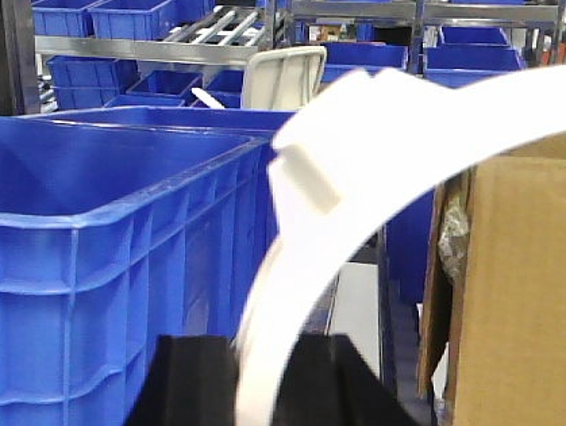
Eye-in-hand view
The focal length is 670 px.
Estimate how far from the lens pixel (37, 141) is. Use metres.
0.687 m.
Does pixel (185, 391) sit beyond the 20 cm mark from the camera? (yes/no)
No.
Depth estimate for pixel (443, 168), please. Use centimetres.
9.4 cm.
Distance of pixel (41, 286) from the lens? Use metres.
0.265 m.
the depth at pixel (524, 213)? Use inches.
13.5 in.
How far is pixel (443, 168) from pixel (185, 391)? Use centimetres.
4.9 cm.
